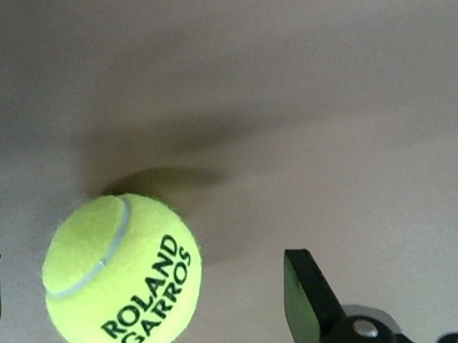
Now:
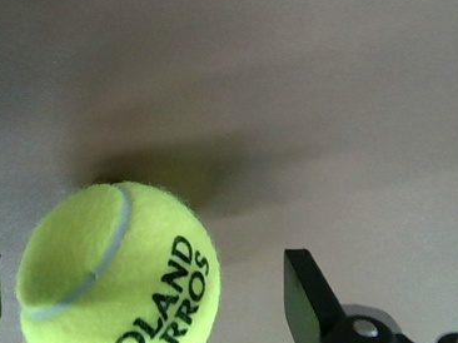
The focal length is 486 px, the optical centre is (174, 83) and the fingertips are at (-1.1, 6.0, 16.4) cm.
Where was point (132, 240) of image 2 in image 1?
[130, 237]
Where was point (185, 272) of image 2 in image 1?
[171, 262]
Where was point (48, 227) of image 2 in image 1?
[66, 228]
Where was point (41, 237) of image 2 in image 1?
[61, 235]
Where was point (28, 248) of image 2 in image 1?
[51, 244]
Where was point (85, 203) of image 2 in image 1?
[95, 210]
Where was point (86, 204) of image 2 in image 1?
[96, 211]
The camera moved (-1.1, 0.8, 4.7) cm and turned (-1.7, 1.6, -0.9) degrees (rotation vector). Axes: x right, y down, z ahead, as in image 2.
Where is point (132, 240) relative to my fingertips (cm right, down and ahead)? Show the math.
Same point in image 1: (130, 237)
Lens distortion: small
Corrected for the turn = (130, 237) rotated by (1.7, -1.6, 0.9) degrees = (114, 221)
Parallax in y = 221 - 240 = -19 px
Pixels from centre = 221 - 83 = 138 px
Depth = (focal length * move down - pixels from centre * move ahead) / parallax = (486 * 0.8 - 138 * 4.7) / (-19) = (388.8 - 648.6) / (-19) = -259.8 / (-19) = 13.7 cm
Right of the camera = (x - centre x) * depth / focal length = (132 - 174) * 13.7 / 486 = -1.2 cm
Down from the camera = (y - centre y) * depth / focal length = (240 - 83) * 13.7 / 486 = 4.4 cm
Offset = (right, down, depth) - fingertips = (-1.2, 4.4, 13.7) - (-1.1, 6.0, 16.4) = (-0.1, -1.6, -2.7) cm
Between the fingers? no
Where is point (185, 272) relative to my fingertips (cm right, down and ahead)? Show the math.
Same point in image 1: (171, 262)
Lens distortion: small
Corrected for the turn = (171, 262) rotated by (1.7, -1.6, 0.9) degrees = (155, 246)
Parallax in x = 155 - 185 = -30 px
Pixels from centre = 155 - 174 = -19 px
Depth = (focal length * move right - pixels from centre * move ahead) / parallax = (486 * (-1.1) - (-19) * 4.7) / (-30) = (-534.6 - (-89.3)) / (-30) = -445.3 / (-30) = 14.8 cm
Right of the camera = (x - centre x) * depth / focal length = (185 - 174) * 14.8 / 486 = 0.3 cm
Down from the camera = (y - centre y) * depth / focal length = (272 - 83) * 14.8 / 486 = 5.8 cm
Offset = (right, down, depth) - fingertips = (0.3, 5.8, 14.8) - (-1.1, 6.0, 16.4) = (1.4, -0.2, -1.6) cm
Between the fingers? yes
